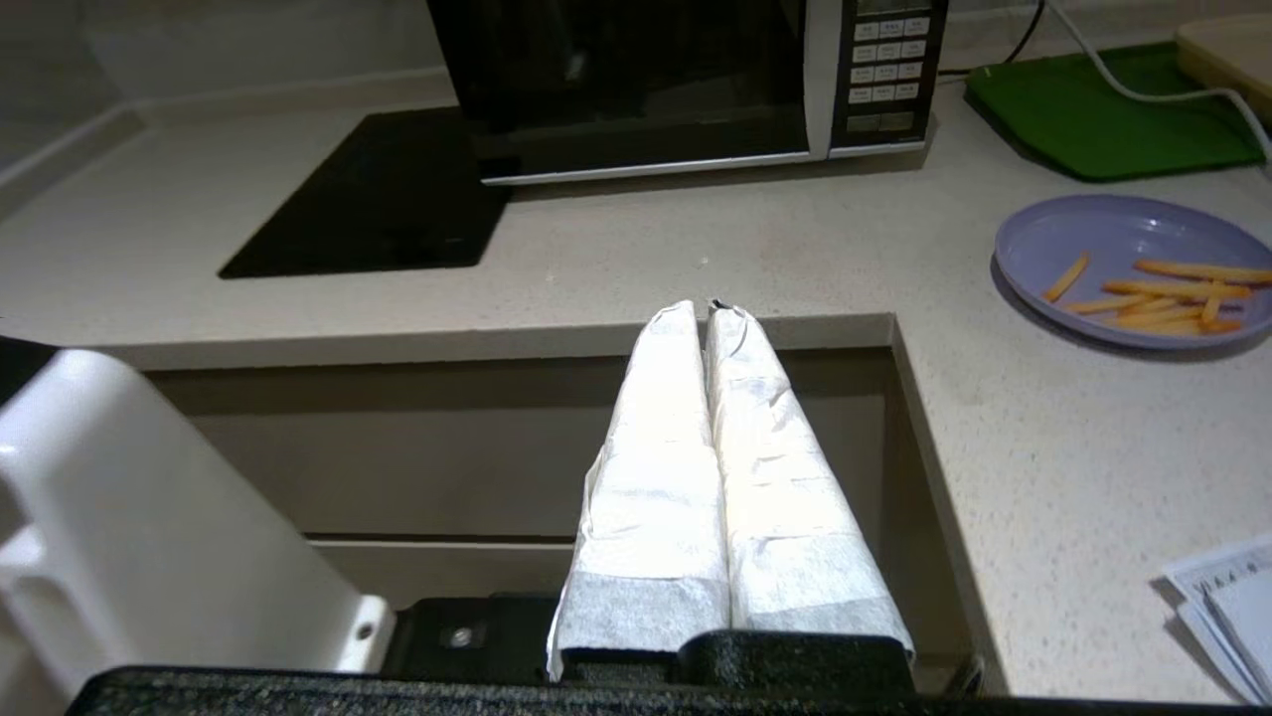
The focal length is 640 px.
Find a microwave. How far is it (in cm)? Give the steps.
Pixel: (616, 88)
Edge pixels: (455, 92), (932, 92)
Size in pixels = 932 - 455 = 477 px
True size: about 47.3 cm
Distance = focal length * true size / size in pixels = 640 * 47.3 / 477 = 63.5 cm
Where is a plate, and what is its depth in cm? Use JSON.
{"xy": [1115, 227], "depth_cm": 54.7}
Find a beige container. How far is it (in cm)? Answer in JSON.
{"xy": [1225, 43], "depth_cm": 69.3}
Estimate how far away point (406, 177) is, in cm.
81.6
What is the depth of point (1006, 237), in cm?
53.7
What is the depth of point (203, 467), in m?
0.327
